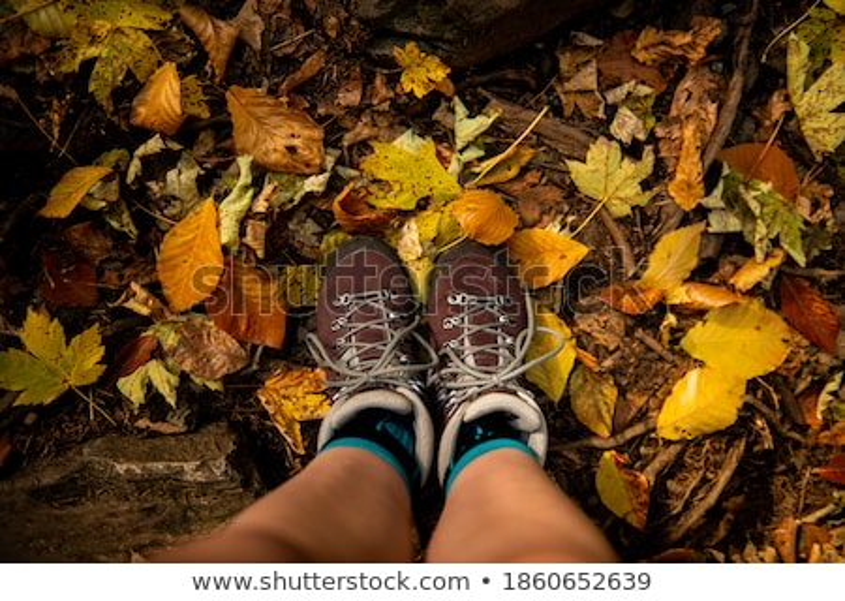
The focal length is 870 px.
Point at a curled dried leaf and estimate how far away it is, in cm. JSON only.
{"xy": [275, 132], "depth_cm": 84.2}
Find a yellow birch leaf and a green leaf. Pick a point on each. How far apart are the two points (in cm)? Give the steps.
Yellow birch leaf: pixel (190, 258), depth ≈ 84.2 cm
Green leaf: pixel (408, 177), depth ≈ 85.3 cm
Offset across the image ≈ 22.5 cm
Depth offset = 85.3 − 84.2 = 1.1 cm
Distance = √(offset across the image² + depth offset²) = √(22.5² + 1.1²) = 22.5 cm
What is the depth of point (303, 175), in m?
0.856
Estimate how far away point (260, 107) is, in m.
0.839
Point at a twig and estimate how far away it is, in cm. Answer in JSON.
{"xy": [708, 496], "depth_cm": 87.2}
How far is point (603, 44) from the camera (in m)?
0.863
